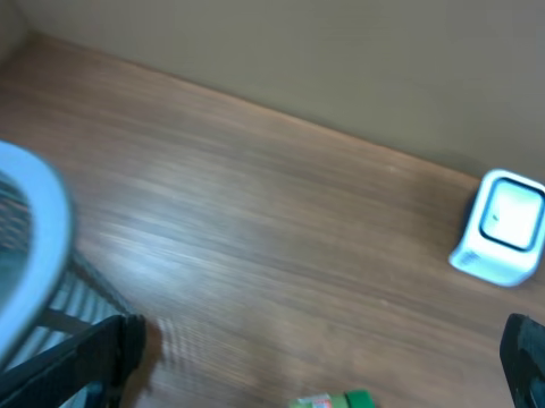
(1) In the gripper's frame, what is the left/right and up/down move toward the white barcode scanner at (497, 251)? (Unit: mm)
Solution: right by 217 and down by 174
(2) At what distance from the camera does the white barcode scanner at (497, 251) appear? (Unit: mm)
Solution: 444
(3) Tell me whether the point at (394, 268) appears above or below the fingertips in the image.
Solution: above
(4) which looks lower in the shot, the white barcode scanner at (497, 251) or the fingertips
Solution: the fingertips
